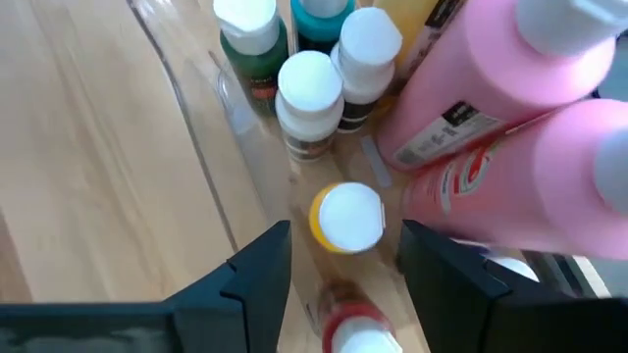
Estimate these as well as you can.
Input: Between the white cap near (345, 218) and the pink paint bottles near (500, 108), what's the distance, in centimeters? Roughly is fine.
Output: 7
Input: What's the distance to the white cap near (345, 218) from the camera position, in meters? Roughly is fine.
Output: 0.12
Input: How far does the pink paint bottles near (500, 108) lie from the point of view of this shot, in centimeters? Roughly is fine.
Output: 11
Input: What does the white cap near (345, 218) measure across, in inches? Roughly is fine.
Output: 1
